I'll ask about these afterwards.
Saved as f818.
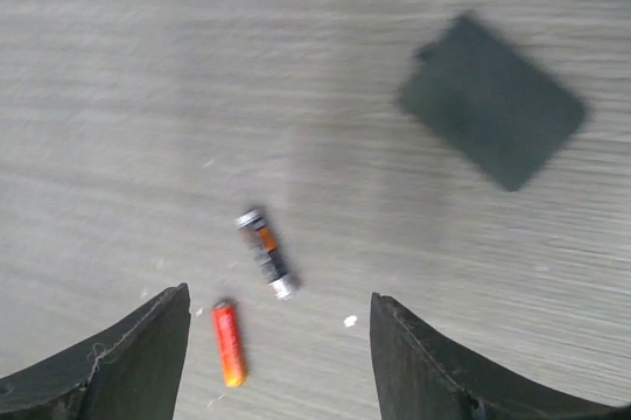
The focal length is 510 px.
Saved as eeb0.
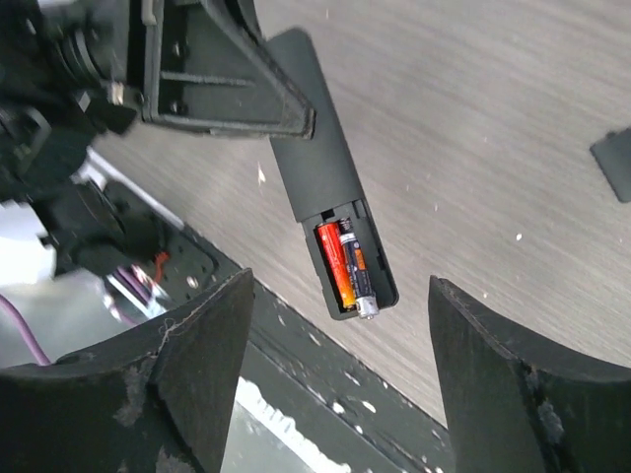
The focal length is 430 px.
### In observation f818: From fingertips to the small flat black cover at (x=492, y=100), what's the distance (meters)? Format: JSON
{"estimate_m": 0.105}

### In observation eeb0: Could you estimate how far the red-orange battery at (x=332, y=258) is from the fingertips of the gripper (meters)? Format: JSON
{"estimate_m": 0.068}

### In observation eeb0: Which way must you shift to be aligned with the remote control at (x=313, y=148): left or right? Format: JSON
{"estimate": "left"}

